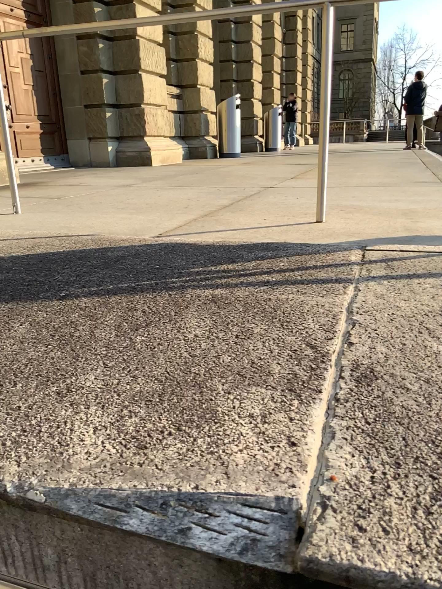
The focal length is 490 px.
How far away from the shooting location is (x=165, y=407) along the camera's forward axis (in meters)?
0.72

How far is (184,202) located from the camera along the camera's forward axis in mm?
3422

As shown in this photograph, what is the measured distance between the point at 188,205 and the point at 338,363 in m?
2.58

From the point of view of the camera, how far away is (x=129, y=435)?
2.18 ft

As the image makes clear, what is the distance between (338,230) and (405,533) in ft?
5.62

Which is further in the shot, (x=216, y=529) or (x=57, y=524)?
(x=57, y=524)

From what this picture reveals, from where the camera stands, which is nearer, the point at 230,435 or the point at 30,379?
the point at 230,435

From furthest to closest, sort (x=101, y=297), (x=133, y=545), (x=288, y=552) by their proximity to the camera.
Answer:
(x=101, y=297)
(x=133, y=545)
(x=288, y=552)

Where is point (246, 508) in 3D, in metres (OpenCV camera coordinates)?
(0.03, 0.25, 0.54)

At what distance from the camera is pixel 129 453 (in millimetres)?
629

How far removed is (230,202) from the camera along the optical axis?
336 cm

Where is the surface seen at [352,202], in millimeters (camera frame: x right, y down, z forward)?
(814, -527, 3010)

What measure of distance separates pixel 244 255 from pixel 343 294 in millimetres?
513

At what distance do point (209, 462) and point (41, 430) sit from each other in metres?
0.25

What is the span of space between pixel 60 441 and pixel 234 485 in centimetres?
25

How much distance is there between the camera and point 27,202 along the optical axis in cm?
344

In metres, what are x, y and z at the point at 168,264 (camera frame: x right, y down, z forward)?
(-0.16, -0.07, 1.50)

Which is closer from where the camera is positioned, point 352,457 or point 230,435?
point 352,457

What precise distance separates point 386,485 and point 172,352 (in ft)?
1.47

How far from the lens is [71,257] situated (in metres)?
1.62

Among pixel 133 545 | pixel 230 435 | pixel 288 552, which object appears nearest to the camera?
pixel 288 552

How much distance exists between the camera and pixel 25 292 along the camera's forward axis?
1.26 metres

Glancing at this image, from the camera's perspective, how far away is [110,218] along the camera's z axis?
265 cm
